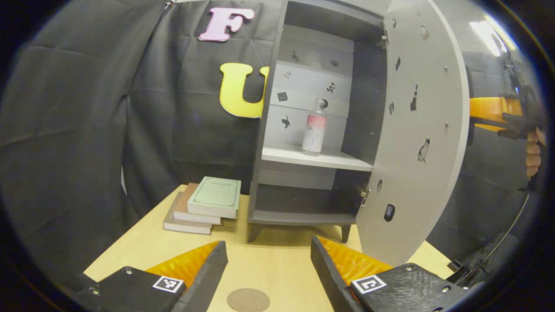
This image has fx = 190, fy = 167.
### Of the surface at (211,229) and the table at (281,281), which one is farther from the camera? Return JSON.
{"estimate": "surface at (211,229)"}

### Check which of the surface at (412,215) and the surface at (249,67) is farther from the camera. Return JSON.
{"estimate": "surface at (249,67)"}

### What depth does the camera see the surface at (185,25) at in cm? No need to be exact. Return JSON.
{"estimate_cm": 81}

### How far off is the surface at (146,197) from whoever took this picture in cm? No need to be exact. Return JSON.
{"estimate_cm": 91}

